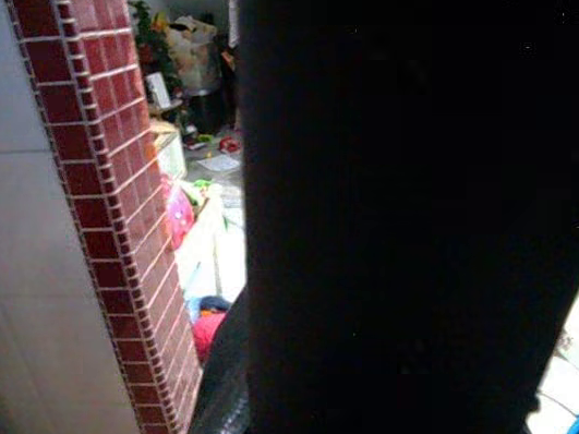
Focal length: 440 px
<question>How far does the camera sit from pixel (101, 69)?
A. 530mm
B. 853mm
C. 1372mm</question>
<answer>A. 530mm</answer>
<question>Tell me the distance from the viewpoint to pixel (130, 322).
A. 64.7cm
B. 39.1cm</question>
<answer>A. 64.7cm</answer>
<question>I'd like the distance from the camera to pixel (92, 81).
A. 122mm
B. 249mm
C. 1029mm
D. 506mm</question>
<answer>D. 506mm</answer>
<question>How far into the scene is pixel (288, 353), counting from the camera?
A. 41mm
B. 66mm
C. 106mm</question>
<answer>B. 66mm</answer>
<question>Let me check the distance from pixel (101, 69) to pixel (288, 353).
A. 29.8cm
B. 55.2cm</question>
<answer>B. 55.2cm</answer>
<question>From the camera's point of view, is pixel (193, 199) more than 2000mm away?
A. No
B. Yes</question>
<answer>A. No</answer>
